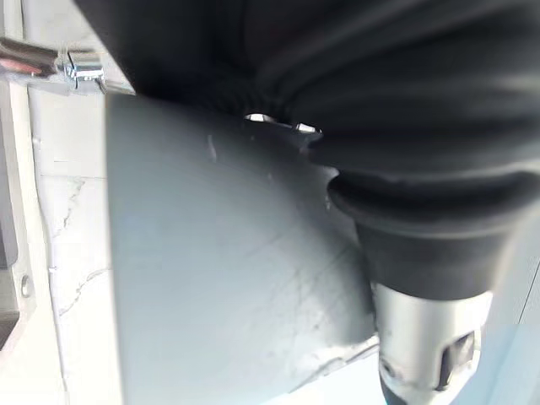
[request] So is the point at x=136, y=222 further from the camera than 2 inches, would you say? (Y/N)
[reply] Y
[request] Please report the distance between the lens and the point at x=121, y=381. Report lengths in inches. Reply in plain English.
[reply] The depth is 2.6 inches.
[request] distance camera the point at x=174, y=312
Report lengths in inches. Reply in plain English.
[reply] 2.7 inches or so.
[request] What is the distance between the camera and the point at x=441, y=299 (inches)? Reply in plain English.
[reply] 2.7 inches from the camera.
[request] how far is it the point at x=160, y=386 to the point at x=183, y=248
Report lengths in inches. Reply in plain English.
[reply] About 1.5 inches apart.
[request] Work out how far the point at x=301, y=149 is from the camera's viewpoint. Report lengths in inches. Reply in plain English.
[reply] The camera is 3.3 inches from the point at x=301, y=149.
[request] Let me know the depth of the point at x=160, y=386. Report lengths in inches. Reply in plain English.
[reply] Looks like 2.7 inches.
